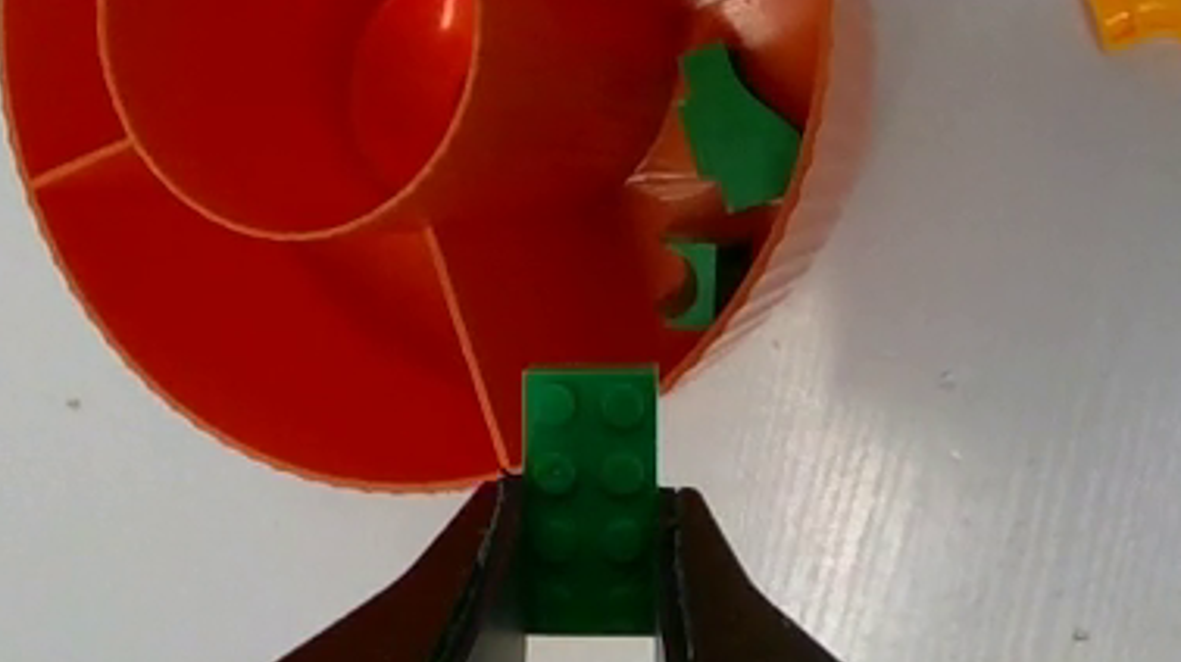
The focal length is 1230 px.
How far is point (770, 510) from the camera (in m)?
0.286
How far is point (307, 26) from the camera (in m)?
0.223
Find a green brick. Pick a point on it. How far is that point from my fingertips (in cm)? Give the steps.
Where the fingertips would meet: pixel (594, 509), depth ≈ 14.9 cm
Green brick: pixel (588, 576), depth ≈ 14.2 cm
Ahead = object depth − fingertip depth = 14.2 − 14.9 = -0.7 cm
Right of the fingertips ≈ 0.0 cm
Down from the fingertips ≈ 0.7 cm
Distance = √(ahead² + right² + down²) = √((-0.7)² + 0.0² + 0.7²) = 1.0 cm
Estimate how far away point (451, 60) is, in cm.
23.5
